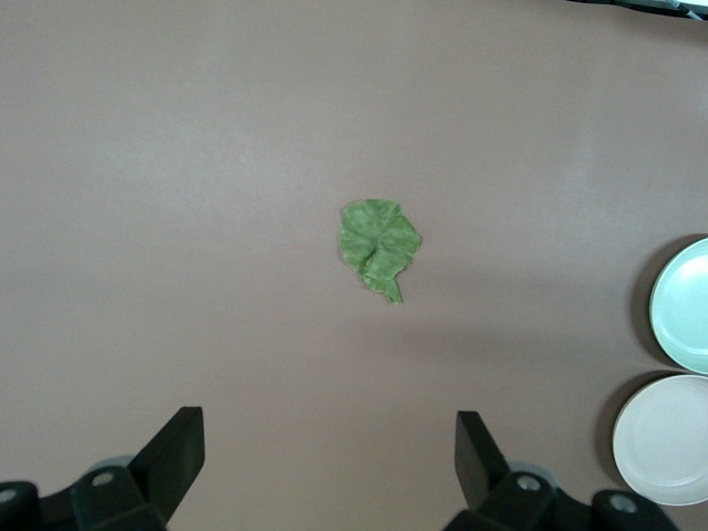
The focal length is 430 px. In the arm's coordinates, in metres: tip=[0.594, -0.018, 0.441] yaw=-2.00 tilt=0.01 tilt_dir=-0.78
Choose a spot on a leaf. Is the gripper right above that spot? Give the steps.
Leaf: pixel (379, 242)
Where the gripper would land: (349, 289)
Error right in the picture ≈ 0.043 m
Error up in the picture ≈ 0.065 m
Picture right, in the arm's axes = (cos(yaw), sin(yaw)) = (cos(-2.00), sin(-2.00)) = (-0.416, -0.909)
Picture up, in the arm's axes = (-sin(yaw), cos(yaw)) = (0.909, -0.416)
Move = error right × picture right + error up × picture up = 0.043 × (-0.416, -0.909) + 0.065 × (0.909, -0.416) = (0.041, -0.066) m
New position = tip + move = (0.594, -0.018) + (0.041, -0.066) = (0.635, -0.084) m
Length of the move = √(0.041² + (-0.066)²) = 0.078 m
Lined up (within 0.02 m)? 0.078 ≥ 0.02, so no
